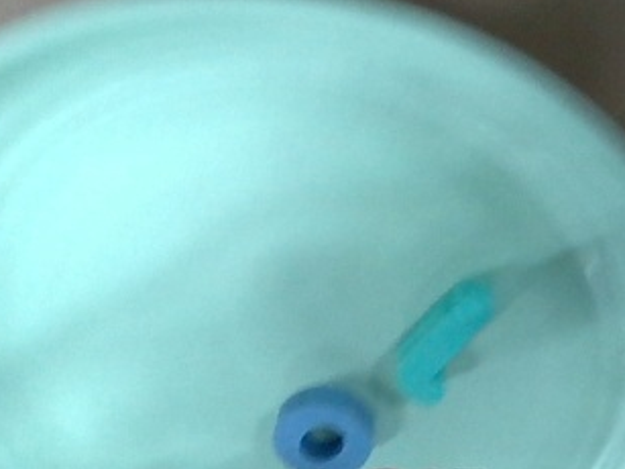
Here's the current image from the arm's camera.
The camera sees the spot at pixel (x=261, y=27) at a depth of 147 mm.
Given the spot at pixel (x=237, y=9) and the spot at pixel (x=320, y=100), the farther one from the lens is the spot at pixel (x=320, y=100).
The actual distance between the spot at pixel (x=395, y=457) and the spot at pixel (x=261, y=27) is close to 115 mm.
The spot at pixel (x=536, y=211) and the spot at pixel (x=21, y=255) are 116 mm apart.
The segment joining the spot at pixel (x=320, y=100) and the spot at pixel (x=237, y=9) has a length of 31 mm.
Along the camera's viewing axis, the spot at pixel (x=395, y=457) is 204 mm out.
